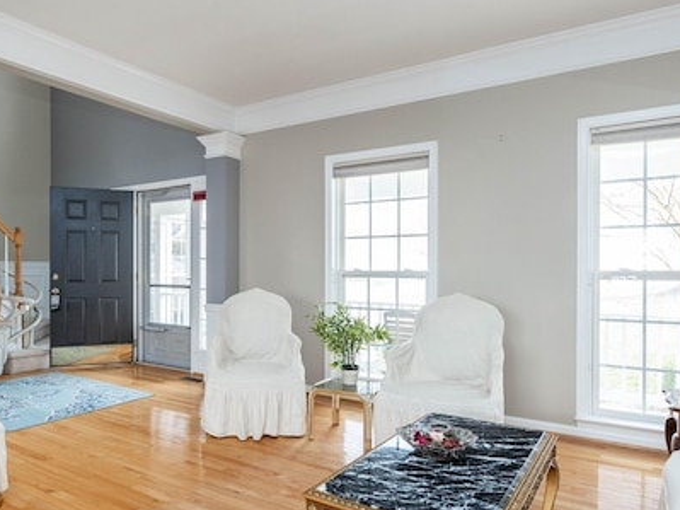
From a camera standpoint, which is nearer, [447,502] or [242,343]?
[447,502]

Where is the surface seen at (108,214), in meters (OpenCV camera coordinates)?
(-2.70, -0.48, 5.80)

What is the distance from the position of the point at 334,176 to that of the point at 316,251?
2.24ft

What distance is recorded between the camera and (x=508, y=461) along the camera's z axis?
78.9 inches

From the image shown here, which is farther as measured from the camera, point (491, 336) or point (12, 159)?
point (12, 159)

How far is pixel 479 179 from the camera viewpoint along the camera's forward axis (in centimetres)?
416

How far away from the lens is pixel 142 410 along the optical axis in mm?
4099

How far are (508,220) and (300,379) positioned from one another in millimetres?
1898

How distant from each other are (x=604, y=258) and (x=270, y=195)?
2766 millimetres

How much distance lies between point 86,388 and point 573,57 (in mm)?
4802

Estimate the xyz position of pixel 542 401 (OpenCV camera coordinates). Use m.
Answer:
(1.40, 1.04, 3.92)

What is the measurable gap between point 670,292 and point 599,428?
3.28ft

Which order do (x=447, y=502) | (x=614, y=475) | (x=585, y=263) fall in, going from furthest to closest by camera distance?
(x=585, y=263) > (x=614, y=475) > (x=447, y=502)

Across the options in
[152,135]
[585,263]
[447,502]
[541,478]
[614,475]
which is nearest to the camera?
[447,502]

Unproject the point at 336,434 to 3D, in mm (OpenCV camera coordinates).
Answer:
(-41, 1296, 3776)

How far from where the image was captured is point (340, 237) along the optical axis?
4729mm

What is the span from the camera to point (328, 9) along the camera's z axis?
3294mm

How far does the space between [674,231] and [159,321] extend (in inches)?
193

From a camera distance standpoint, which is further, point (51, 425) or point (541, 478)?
point (51, 425)

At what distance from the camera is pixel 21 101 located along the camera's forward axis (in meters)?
6.64

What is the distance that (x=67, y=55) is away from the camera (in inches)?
138

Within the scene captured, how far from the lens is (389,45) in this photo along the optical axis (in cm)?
387

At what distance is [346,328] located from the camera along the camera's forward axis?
12.5 ft
